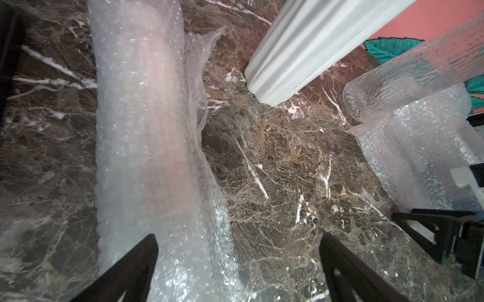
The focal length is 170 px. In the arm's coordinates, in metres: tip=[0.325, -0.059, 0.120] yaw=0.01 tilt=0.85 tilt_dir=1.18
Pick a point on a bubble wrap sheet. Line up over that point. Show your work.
Bubble wrap sheet: at (158, 194)
Where the gripper would land: (205, 225)
Gap right in the picture ≈ -0.044 m
Gap up in the picture ≈ 0.025 m
Picture right, in the arm's axes = (cos(yaw), sin(yaw)) = (cos(0.01), sin(0.01)) = (1.000, 0.010)
Picture up, in the arm's axes = (-sin(yaw), cos(yaw)) = (-0.010, 1.000)
Move = gap right × picture right + gap up × picture up = -0.044 × (1.000, 0.010) + 0.025 × (-0.010, 1.000) = (-0.044, 0.025) m
New position = tip + move = (0.325, -0.059) + (-0.044, 0.025) = (0.281, -0.034) m
Distance to move = √((-0.044)² + 0.025²) = 0.051 m
Already lined up (within 0.02 m)? 0.051 ≥ 0.02, so no
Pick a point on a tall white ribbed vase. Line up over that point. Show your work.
Tall white ribbed vase: at (316, 29)
Where the gripper would land: (205, 225)
Gap right in the picture ≈ 0.068 m
Gap up in the picture ≈ 0.156 m
Picture right, in the arm's axes = (cos(yaw), sin(yaw)) = (cos(0.01), sin(0.01)) = (1.000, 0.010)
Picture up, in the arm's axes = (-sin(yaw), cos(yaw)) = (-0.010, 1.000)
Move = gap right × picture right + gap up × picture up = 0.068 × (1.000, 0.010) + 0.156 × (-0.010, 1.000) = (0.066, 0.157) m
New position = tip + move = (0.325, -0.059) + (0.066, 0.157) = (0.391, 0.098) m
Distance to move = √(0.066² + 0.157²) = 0.170 m
Already lined up (within 0.02 m)? 0.170 ≥ 0.02, so no
